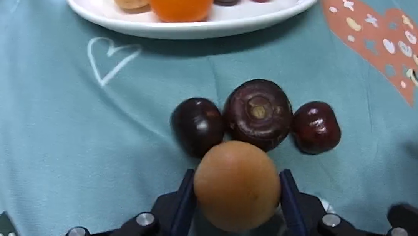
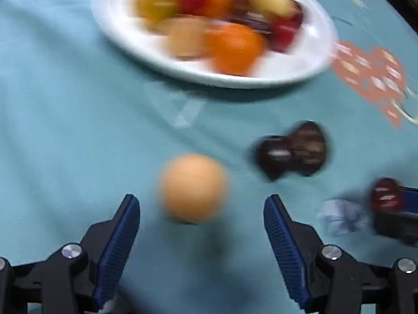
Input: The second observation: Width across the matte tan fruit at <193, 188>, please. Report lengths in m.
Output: 0.041 meters
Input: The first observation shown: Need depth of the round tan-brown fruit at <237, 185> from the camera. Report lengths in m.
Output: 0.098 meters
